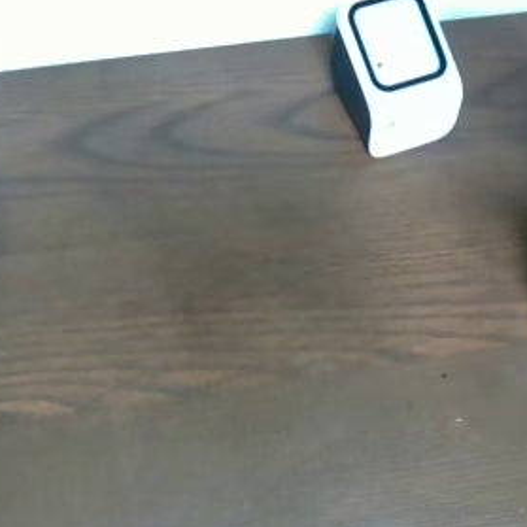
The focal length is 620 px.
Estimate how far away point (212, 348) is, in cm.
49.6
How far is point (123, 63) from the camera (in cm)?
61.6
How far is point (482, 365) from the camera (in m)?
0.491
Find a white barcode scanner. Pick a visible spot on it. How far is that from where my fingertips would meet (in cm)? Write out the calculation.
Where the fingertips would meet: at (241, 504), depth: about 9.5 cm
White barcode scanner: at (397, 78), depth: about 52.3 cm
Forward = object depth - fingertip depth = 52.3 - 9.5 = 42.8 cm
Right of the fingertips: about 12.9 cm
Down from the fingertips: about -21.3 cm
Straight-line distance = sqrt(forward^2 + right^2 + down^2) = sqrt(42.8^2 + 12.9^2 + (-21.3)^2) = 49.5 cm
